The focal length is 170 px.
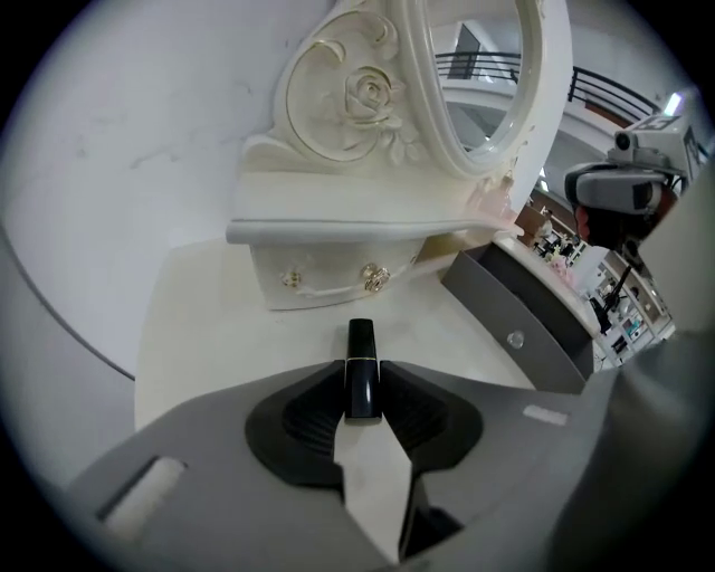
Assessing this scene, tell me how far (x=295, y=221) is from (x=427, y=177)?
27.5 centimetres

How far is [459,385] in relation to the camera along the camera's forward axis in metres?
0.060

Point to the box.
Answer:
(525,318)

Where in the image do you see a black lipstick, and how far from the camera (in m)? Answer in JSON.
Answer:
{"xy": [360, 374], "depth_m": 0.101}

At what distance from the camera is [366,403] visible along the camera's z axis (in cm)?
9.3

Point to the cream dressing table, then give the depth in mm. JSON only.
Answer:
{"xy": [213, 336], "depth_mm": 108}

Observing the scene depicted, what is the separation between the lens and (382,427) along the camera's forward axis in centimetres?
9.9

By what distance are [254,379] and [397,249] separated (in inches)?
6.13

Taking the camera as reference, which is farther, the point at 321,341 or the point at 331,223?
the point at 321,341

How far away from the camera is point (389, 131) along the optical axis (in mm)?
171

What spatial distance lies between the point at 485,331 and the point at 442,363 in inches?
3.54

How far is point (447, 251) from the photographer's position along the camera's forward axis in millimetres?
312

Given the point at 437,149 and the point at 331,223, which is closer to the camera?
the point at 331,223

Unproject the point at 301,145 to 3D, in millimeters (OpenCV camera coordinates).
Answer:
(-61, -141, 140)

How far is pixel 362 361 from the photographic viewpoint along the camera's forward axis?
104 millimetres

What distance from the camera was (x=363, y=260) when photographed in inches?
5.30

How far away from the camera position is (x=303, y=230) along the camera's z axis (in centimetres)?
8.5

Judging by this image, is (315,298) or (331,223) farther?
(315,298)

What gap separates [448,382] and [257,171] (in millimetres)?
225

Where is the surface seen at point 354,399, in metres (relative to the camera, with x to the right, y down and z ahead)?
(-0.004, 0.074, 0.094)
